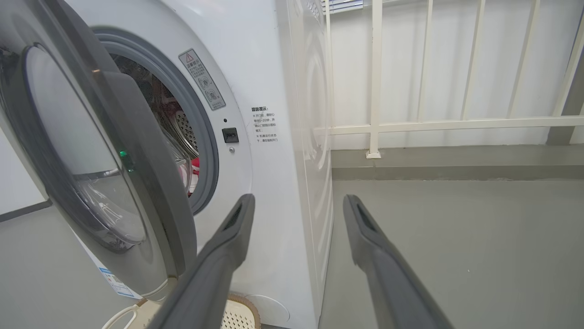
Q: Is point (492, 32) farther from the camera than point (326, 186)? (yes/no)
A: yes
Q: At which pixel can you see a single washing machine, and how far away, in centimetres?
A: (269, 182), 34.1 cm
